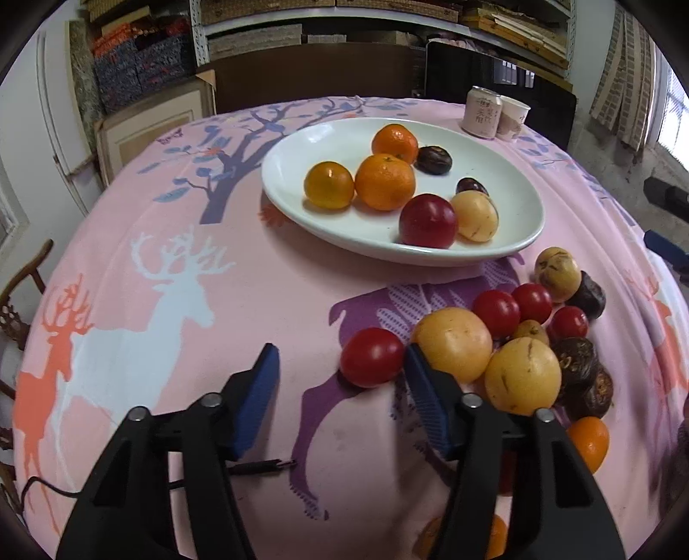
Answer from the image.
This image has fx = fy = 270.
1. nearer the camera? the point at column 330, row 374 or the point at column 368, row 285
the point at column 330, row 374
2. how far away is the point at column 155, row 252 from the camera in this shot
18.2 centimeters
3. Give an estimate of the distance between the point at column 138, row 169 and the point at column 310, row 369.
41.2 centimeters
